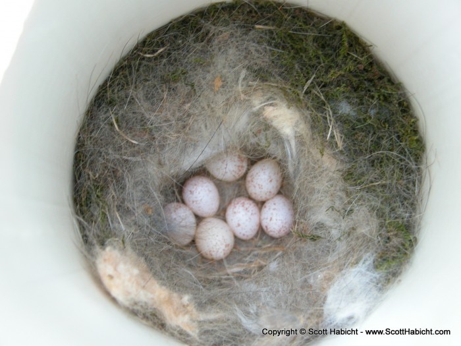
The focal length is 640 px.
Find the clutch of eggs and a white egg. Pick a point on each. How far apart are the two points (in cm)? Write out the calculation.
Clutch of eggs: at (236, 211), depth ≈ 23.1 cm
White egg: at (180, 223), depth ≈ 22.6 cm
Offset in the image plane ≈ 2.0 cm
Depth offset = 23.1 − 22.6 = 0.5 cm
Straight-line distance = √(offset in the image plane² + depth offset²) = √(2.0² + 0.5²) = 2.1 cm
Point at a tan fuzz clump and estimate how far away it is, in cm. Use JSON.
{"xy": [143, 288], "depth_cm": 20.3}
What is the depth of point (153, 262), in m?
0.212
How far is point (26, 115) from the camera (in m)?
0.184
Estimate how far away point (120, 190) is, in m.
0.213
